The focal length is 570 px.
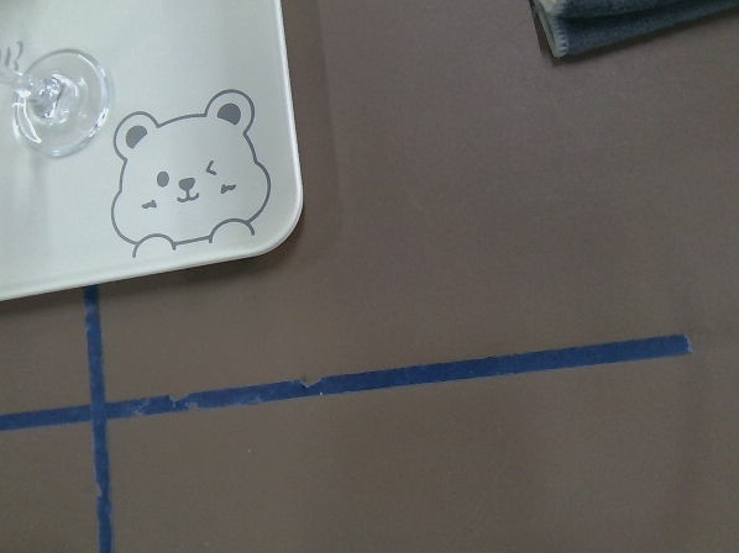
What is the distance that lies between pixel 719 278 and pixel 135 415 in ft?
1.061

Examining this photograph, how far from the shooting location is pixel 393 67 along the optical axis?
0.323 metres

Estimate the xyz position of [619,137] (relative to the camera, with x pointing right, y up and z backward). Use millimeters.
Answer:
(129, 72, -291)

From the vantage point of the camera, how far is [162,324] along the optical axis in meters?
0.339

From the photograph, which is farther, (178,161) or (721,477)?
(178,161)

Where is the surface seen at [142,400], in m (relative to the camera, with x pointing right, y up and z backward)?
(-0.132, -0.073, -0.337)

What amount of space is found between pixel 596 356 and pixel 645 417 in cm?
3.7

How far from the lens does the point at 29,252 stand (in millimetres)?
362

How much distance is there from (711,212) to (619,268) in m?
0.051

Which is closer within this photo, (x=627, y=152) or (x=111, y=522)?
(x=627, y=152)

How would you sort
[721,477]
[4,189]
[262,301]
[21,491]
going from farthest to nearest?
[4,189], [21,491], [262,301], [721,477]

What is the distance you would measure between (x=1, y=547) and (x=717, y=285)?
16.88 inches

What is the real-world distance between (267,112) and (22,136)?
170 millimetres

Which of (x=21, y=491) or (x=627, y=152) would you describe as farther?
(x=21, y=491)

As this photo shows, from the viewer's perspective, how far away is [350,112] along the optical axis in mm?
326

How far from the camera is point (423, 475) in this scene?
297 millimetres

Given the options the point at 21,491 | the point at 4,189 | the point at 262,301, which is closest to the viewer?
the point at 262,301

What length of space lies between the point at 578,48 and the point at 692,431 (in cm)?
20.0

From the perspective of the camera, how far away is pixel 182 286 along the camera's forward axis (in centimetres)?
33.8

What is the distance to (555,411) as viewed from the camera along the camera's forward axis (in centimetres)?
28.5

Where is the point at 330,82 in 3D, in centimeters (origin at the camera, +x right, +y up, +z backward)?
(-2.3, 11.3, -33.1)

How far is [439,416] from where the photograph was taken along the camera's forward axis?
0.298 meters

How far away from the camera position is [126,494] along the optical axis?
33.3cm
